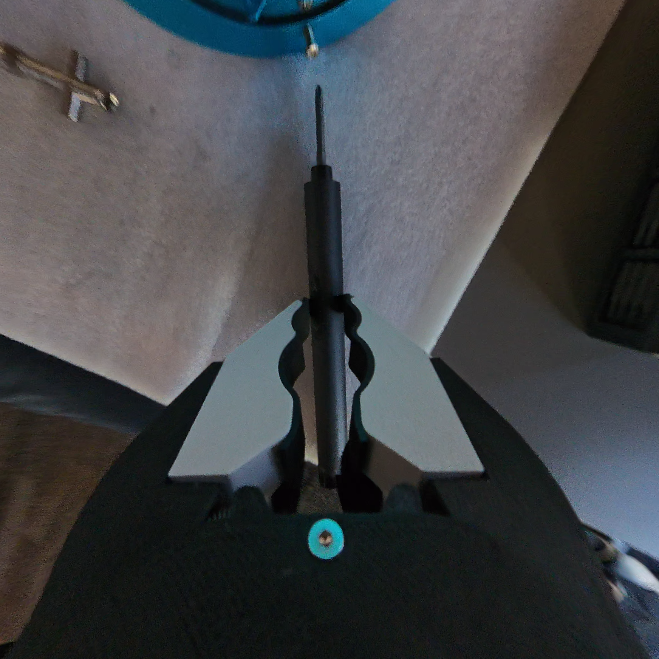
<question>Please estimate how far the surface at 637,591 lies from the surface at 331,0. (in m)</question>
<answer>1.702 m</answer>
<question>The surface at 637,591 — depth? (in m)</question>
<answer>1.025 m</answer>
<question>The surface at 208,57 farther than the surface at 331,0 by? (in m)</question>
<answer>0.021 m</answer>
<question>Quick one: depth of the surface at 523,483? (in m)</question>
<answer>0.062 m</answer>
<question>How far does the surface at 208,57 sit from the surface at 553,264? (in m)</question>
<answer>0.192 m</answer>
